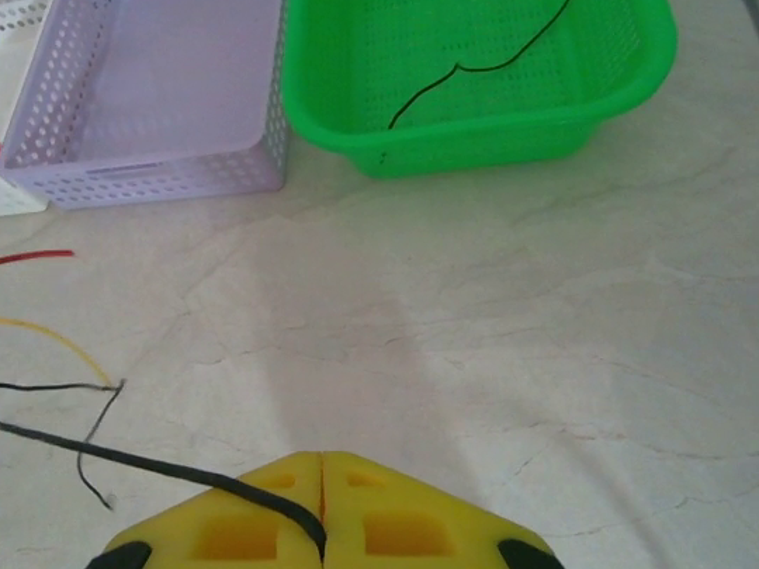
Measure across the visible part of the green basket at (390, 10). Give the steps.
Actual span ≈ 26.4 cm
Edges: (286, 55), (673, 55)
Span in the image = 673 - 286 = 387 px
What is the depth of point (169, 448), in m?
0.42
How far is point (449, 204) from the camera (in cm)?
45.0
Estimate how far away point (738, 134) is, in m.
0.41
